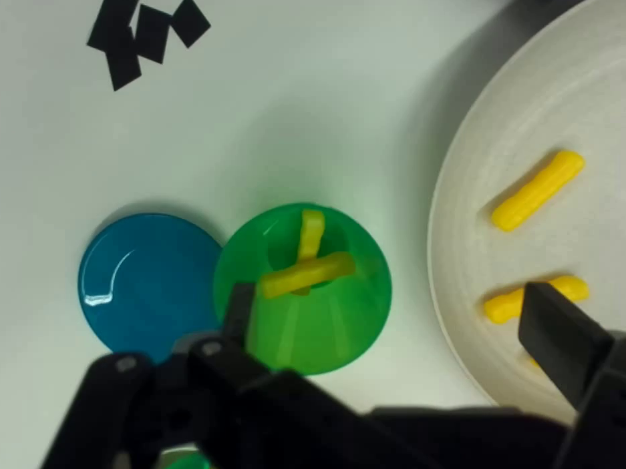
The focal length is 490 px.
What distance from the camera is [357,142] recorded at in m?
0.276

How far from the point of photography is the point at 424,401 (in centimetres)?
31.1

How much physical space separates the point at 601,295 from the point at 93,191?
0.300 metres

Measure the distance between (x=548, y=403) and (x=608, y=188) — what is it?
127 millimetres

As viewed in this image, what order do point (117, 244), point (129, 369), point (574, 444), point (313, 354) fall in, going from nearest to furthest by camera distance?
point (574, 444), point (129, 369), point (313, 354), point (117, 244)

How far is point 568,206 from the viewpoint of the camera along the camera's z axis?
0.273m

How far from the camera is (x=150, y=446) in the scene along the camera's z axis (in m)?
0.106

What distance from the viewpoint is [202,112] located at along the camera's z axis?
27.6 cm

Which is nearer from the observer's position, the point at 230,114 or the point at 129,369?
the point at 129,369

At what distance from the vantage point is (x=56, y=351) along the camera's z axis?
0.313 metres

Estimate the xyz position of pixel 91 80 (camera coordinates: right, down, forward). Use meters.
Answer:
(-0.126, -0.088, 0.274)

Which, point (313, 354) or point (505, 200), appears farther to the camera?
point (505, 200)

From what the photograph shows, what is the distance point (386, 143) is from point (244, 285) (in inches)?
6.17

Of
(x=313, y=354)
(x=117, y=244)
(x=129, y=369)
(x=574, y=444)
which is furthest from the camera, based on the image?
(x=117, y=244)

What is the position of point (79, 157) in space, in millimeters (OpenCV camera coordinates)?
(-138, -46, 284)

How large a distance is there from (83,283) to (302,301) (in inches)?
5.27

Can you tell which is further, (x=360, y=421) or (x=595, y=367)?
(x=595, y=367)

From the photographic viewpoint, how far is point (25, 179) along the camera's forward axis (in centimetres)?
28.8

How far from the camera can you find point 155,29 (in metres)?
0.267

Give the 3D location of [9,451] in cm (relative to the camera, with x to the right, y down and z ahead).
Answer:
(-21.2, 15.2, 33.3)

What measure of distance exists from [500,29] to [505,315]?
0.154 meters

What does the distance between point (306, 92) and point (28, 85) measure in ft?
0.526

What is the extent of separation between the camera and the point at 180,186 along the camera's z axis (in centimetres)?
28.5
